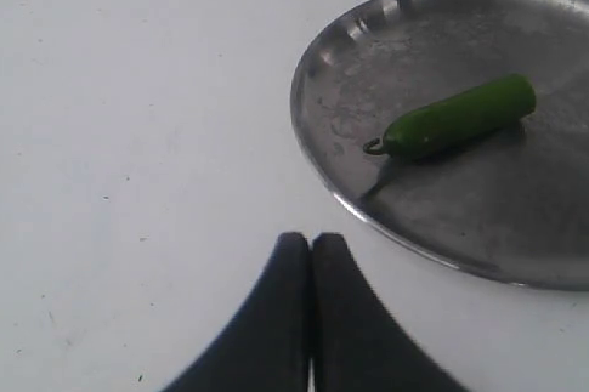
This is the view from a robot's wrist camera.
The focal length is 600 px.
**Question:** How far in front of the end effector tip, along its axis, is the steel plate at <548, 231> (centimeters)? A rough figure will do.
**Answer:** 14 centimeters

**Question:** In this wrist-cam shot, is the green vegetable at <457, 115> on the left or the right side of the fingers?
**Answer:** right

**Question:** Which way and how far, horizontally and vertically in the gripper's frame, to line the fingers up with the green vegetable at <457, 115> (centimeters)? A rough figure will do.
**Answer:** 8 centimeters to the right, then 4 centimeters down

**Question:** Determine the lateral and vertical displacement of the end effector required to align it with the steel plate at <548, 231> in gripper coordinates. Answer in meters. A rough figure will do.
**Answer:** 0.11 meters to the right, then 0.07 meters down

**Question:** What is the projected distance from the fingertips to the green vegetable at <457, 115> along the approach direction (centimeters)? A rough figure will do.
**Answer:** 19 centimeters

